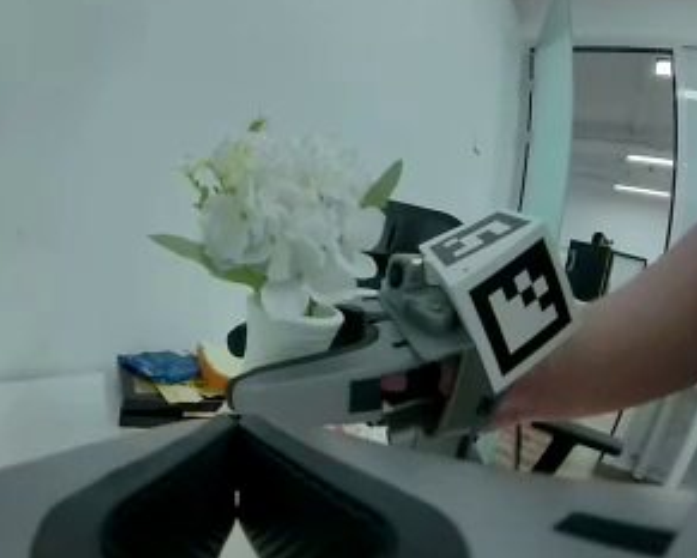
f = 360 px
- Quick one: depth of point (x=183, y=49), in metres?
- 0.387 m.
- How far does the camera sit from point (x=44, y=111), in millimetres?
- Estimated at 269 mm.
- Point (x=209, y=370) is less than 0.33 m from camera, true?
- no
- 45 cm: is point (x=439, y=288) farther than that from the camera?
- no
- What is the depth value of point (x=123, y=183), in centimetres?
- Depth: 37.4 cm.
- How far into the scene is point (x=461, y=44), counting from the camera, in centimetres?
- I'd estimate 118.4 cm.
